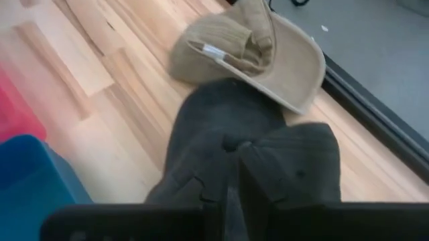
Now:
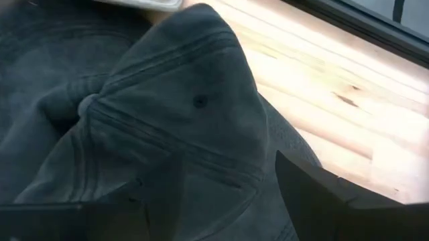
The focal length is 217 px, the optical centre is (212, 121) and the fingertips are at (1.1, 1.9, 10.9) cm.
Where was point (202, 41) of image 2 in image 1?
[317, 142]
